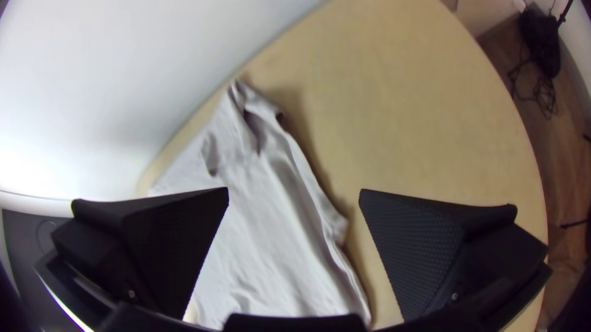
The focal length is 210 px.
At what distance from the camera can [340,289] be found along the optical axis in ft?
0.84

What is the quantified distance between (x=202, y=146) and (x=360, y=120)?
36.3cm

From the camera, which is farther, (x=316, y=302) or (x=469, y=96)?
(x=316, y=302)

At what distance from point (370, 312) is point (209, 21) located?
1.836 feet

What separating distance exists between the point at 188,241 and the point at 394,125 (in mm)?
259

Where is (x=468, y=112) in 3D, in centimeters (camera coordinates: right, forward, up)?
(22.1, 19.9, 3.6)

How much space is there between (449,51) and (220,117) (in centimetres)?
44.0

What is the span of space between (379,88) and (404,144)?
8.3 centimetres

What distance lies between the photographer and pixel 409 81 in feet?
0.81

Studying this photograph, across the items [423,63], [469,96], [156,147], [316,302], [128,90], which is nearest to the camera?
[469,96]

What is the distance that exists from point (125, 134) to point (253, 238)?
0.47 metres

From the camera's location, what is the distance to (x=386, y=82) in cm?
26.2

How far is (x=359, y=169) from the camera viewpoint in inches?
10.78

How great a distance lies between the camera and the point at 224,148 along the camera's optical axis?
0.42m

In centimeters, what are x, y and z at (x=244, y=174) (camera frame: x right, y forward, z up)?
(-9.4, 38.5, -6.4)

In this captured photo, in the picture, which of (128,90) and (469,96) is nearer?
(469,96)

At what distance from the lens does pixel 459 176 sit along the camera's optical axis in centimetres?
20.0

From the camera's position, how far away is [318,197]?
11.63 inches

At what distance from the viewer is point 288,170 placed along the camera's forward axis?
33.4 cm

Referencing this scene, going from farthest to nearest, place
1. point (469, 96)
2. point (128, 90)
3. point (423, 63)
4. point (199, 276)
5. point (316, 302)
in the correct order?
point (199, 276), point (128, 90), point (316, 302), point (423, 63), point (469, 96)

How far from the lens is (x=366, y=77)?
279mm

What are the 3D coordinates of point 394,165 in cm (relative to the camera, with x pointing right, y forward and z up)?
(12.9, 24.9, -3.3)

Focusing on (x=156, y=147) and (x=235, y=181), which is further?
(x=156, y=147)
